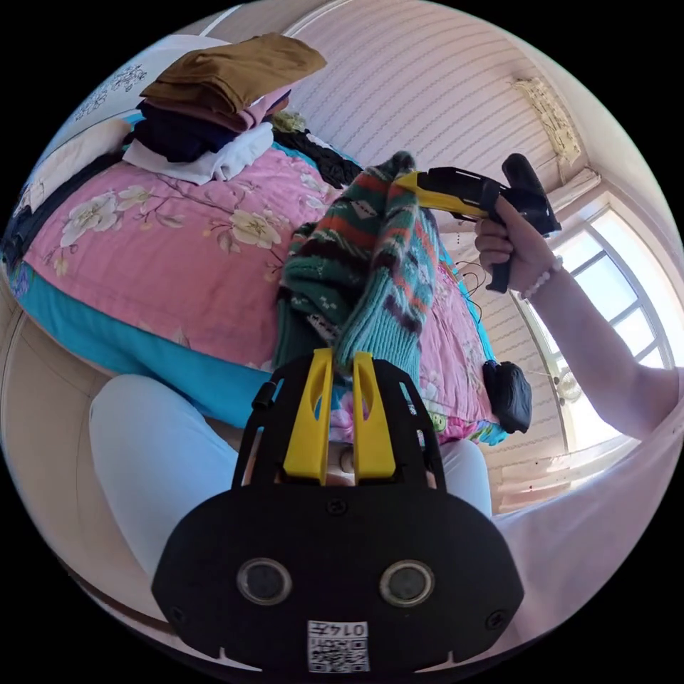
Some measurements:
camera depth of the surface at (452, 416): 54.3 cm
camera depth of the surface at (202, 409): 23.8 cm
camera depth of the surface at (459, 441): 56.1 cm
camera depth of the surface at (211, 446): 18.9 cm
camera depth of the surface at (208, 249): 25.7 cm
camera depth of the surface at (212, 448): 18.7 cm
